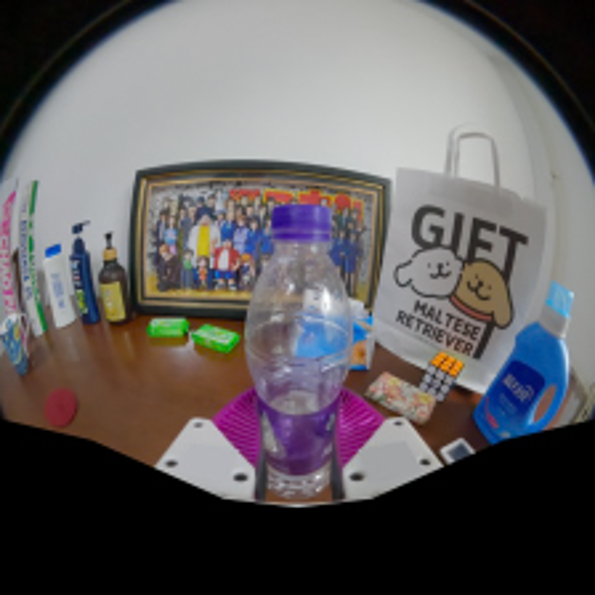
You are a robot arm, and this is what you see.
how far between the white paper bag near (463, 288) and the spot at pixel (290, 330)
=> 34.1cm
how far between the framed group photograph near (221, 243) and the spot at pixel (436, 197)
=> 42.7cm
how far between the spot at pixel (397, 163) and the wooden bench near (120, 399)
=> 81.7cm
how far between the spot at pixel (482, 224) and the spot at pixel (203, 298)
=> 55.6cm
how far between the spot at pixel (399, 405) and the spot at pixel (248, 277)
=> 37.9cm
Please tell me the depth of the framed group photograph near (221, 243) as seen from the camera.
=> 46.7cm
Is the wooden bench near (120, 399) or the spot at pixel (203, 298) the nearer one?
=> the wooden bench near (120, 399)
